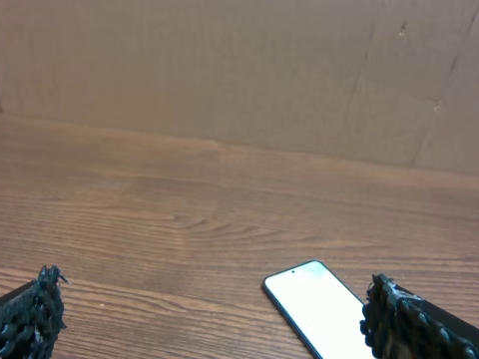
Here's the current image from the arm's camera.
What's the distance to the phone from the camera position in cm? 29.8 cm.
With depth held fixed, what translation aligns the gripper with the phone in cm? Right by 9.3 cm and down by 16.3 cm.
